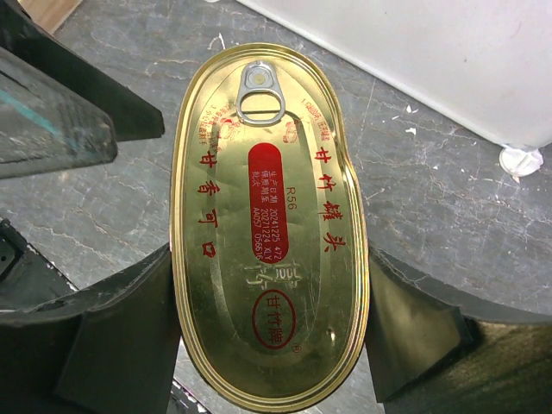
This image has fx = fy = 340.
**Question:** Can you measure the flat oval gold tin seen at (x=267, y=233) to the point at (x=43, y=130)? [centimeters] No need to be exact.
**Answer:** 8 cm

**Question:** Find the depth of the flat oval gold tin seen at (x=267, y=233). [centimeters] No need to be exact.
**Answer:** 13 cm

**Question:** What's the range from the camera to the point at (x=496, y=390)? [centimeters] No need to be exact.
**Answer:** 6 cm

**Question:** How far does the point at (x=333, y=33) lie from the point of view of this shot? [centimeters] No need to be exact.
**Answer:** 35 cm

**Question:** Guess how far the point at (x=157, y=352) is from the lens. [centimeters] No need to be exact.
**Answer:** 10 cm

**Question:** Find the depth of the point at (x=200, y=294). [centimeters] No need to be exact.
**Answer:** 12 cm

**Question:** Range to the point at (x=322, y=215)? [centimeters] No need to be exact.
**Answer:** 13 cm

